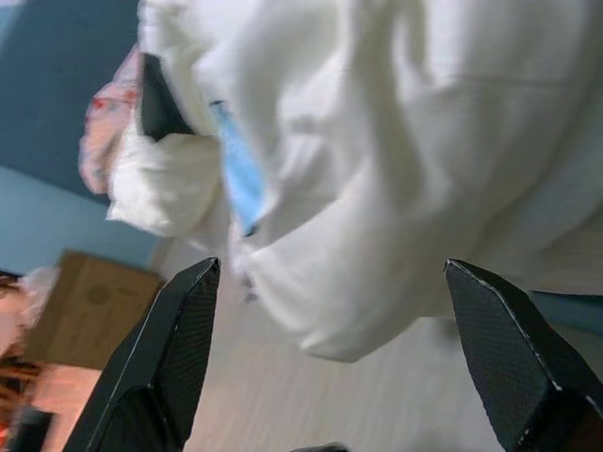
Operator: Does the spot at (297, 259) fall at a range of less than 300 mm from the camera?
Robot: yes
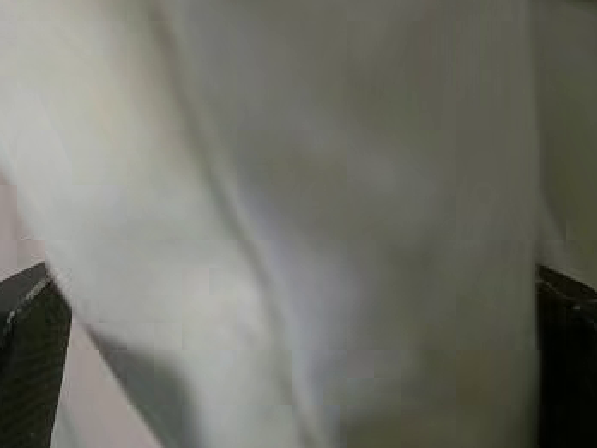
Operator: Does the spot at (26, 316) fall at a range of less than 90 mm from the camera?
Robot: yes
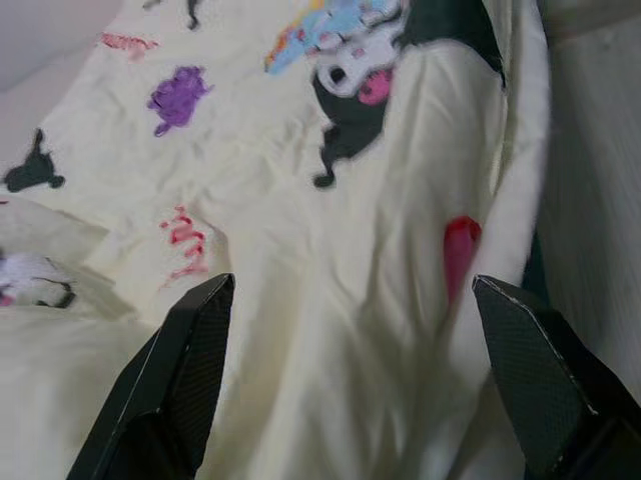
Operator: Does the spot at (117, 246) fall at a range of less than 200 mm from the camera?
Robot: no
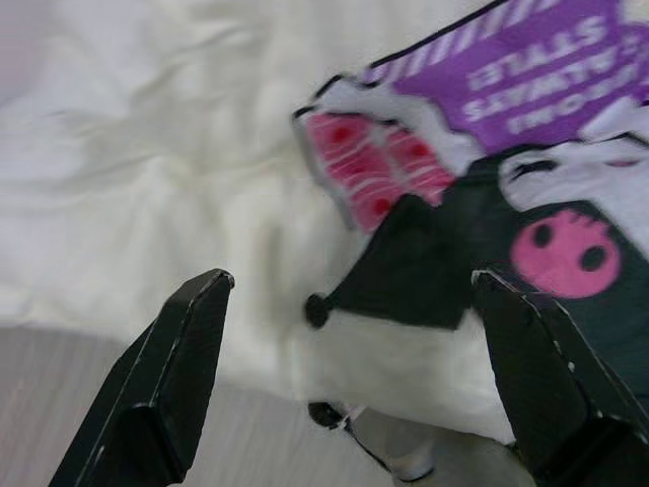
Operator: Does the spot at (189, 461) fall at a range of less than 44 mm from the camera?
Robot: no
